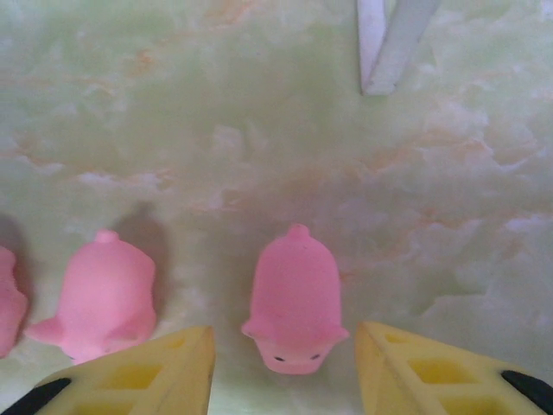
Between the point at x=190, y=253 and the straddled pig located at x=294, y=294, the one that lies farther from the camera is the point at x=190, y=253.
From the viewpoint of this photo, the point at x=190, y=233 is 13.7 cm away.
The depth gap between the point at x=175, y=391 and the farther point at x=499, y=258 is 6.6 cm.
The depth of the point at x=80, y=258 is 11.3 cm.
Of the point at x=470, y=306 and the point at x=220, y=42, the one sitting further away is the point at x=220, y=42.
